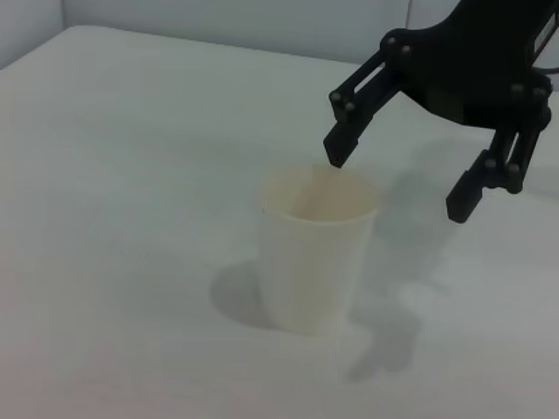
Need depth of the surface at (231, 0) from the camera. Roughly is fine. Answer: Seen from the camera, the surface at (231, 0) lies at a depth of 855 millimetres.
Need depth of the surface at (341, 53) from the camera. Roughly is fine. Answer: Seen from the camera, the surface at (341, 53) lies at a depth of 865 millimetres.
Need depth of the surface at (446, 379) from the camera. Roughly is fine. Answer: Seen from the camera, the surface at (446, 379) lies at a depth of 454 millimetres.
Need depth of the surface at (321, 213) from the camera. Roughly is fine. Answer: Seen from the camera, the surface at (321, 213) lies at a depth of 483 millimetres.
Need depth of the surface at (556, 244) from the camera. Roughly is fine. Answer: Seen from the camera, the surface at (556, 244) lies at a depth of 590 millimetres.
